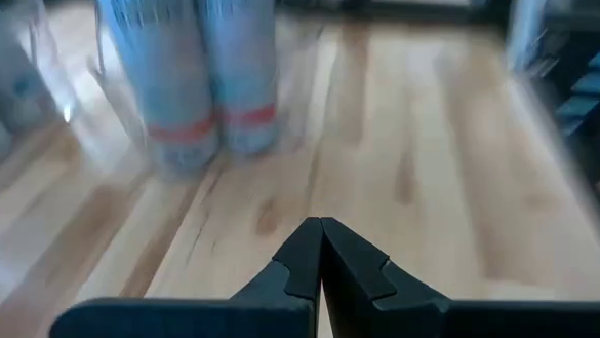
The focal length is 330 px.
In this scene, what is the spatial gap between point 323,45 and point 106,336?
48.5 centimetres

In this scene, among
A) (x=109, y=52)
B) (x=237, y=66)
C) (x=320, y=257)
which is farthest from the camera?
(x=109, y=52)

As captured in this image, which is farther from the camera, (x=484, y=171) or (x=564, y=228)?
(x=484, y=171)

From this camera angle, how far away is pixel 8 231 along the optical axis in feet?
0.80

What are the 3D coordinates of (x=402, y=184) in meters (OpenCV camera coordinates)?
(0.088, 0.013, 0.286)

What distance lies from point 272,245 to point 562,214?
0.760ft

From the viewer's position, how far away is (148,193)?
0.899 ft

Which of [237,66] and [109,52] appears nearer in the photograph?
[237,66]

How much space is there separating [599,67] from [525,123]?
279mm

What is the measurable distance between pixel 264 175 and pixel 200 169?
0.06m

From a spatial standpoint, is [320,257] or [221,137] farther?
[221,137]

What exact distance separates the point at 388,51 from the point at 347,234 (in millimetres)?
431

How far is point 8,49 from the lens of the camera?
0.28 m

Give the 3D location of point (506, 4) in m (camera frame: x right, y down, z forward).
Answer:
(0.290, -0.231, 0.473)

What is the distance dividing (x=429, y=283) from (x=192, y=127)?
0.683ft

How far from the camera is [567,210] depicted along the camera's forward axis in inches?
10.56

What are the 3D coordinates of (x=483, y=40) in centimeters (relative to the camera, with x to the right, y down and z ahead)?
(27.1, -18.9, 49.6)

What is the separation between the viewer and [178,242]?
0.24 meters

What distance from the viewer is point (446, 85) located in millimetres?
402

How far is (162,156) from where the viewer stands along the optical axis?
0.28 m

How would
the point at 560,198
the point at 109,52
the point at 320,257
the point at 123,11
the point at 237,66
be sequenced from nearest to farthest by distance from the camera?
the point at 320,257 → the point at 123,11 → the point at 237,66 → the point at 560,198 → the point at 109,52

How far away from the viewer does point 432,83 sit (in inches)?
15.97

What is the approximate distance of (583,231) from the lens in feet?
0.83
